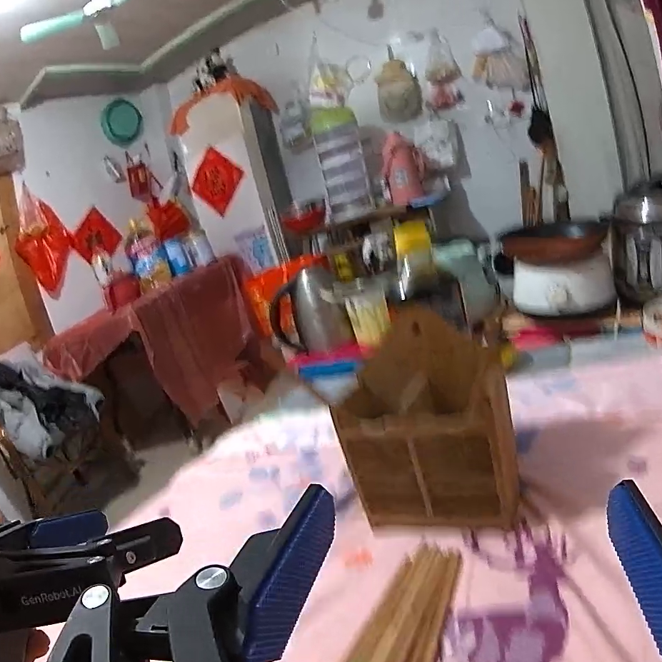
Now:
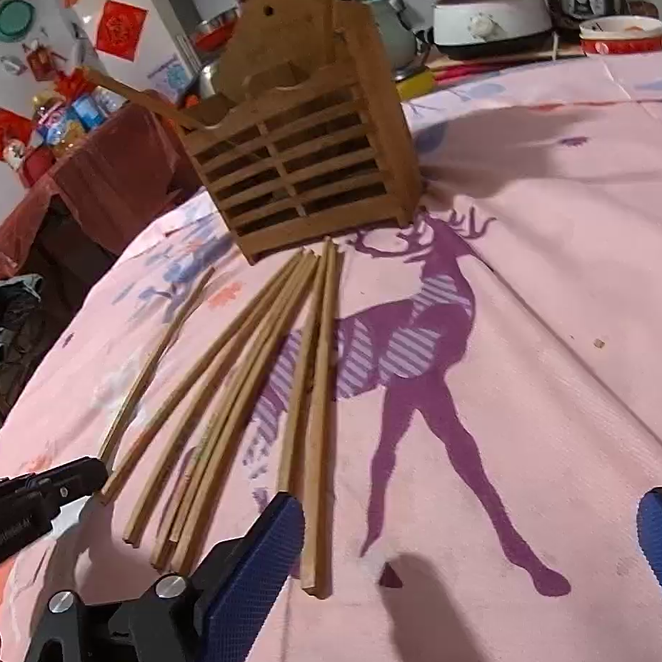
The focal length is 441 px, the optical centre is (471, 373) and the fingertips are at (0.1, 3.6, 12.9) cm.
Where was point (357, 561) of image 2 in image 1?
out of view
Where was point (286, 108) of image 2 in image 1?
[432, 433]
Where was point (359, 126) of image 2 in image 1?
[488, 461]
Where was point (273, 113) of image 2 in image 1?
[421, 435]
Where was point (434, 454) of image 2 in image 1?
out of view
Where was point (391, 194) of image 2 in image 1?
[503, 512]
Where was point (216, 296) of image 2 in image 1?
[350, 557]
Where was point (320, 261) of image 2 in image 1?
[449, 564]
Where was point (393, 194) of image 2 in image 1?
[504, 511]
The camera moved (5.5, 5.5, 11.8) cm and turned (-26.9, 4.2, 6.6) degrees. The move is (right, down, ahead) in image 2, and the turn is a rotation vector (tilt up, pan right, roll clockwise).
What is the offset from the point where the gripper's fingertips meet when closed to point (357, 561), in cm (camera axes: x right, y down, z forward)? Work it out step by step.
Same point in image 1: out of view, so can't triangulate
Depth by eye ≈ 13.1 cm
Right of the camera ≈ -3.7 cm
Down from the camera ≈ 6.1 cm
From the fingertips = (right, down, depth) − fingertips = (-3.7, 6.1, 13.1) − (0.1, 3.6, 12.9) = (-3.8, 2.5, 0.2) cm
If I closed now, would that point be between the fingertips? no
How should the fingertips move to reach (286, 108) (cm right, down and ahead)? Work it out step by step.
Same point in image 1: (432, 433)
Lens distortion: too large to triangulate
Depth by eye ≈ 21.8 cm
Right of the camera ≈ -11.4 cm
Down from the camera ≈ -16.4 cm
From the fingertips = (right, down, depth) − fingertips = (-11.4, -16.4, 21.8) − (0.1, 3.6, 12.9) = (-11.5, -20.0, 8.9) cm
If I closed now, would that point be between the fingertips? no
